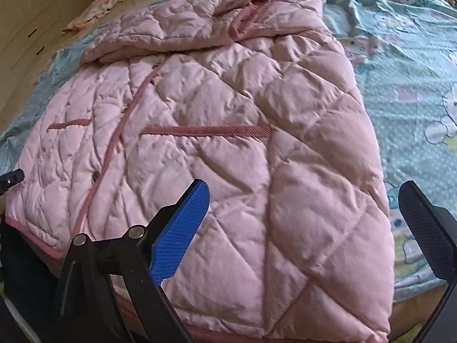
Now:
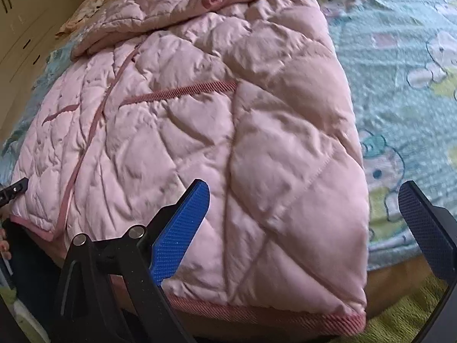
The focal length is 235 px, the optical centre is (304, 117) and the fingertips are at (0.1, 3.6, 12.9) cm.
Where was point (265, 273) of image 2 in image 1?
[308, 312]
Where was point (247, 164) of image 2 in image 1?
[290, 215]
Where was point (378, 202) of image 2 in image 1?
[397, 248]
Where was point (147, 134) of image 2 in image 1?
[176, 172]
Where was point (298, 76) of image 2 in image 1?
[335, 132]
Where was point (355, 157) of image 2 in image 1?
[384, 210]
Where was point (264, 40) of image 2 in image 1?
[299, 88]
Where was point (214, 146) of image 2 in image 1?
[253, 193]
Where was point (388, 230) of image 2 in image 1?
[404, 270]
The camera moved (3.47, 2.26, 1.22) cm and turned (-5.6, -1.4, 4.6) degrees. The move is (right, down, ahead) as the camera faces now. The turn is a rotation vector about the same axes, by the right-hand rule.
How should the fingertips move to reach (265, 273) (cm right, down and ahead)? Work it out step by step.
In image 1: (308, 312)
Lens distortion: too large to triangulate
Depth by eye: about 10.6 cm
Right of the camera: about -2.1 cm
Down from the camera: about 8.5 cm
Offset = (right, down, depth) - fingertips = (-2.1, 8.5, 10.6) - (0.1, 3.6, 12.9) = (-2.2, 4.9, -2.3) cm
Is that point where the fingertips would close? no
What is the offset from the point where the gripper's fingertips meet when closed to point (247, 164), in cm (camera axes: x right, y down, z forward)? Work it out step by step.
In image 1: (290, 215)
Lens distortion: small
With the camera's turn undone = (290, 215) rotated by (5.6, 1.4, -4.6) degrees = (303, 190)
Disparity in x = 303 - 247 = 56 px
Pixels from centre = 303 - 304 = -1 px
Depth = (focal length * move right - pixels from centre * move ahead) / disparity = (235 * 3.47 - (-1) * 1.22) / 56 = (815.45 - (-1.22)) / 56 = 816.67 / 56 = 14.6 cm
Right of the camera: about -3.7 cm
Down from the camera: about 3.0 cm
Offset = (right, down, depth) - fingertips = (-3.7, 3.0, 14.6) - (0.1, 3.6, 12.9) = (-3.8, -0.6, 1.7) cm
Is that point where the fingertips would close? no
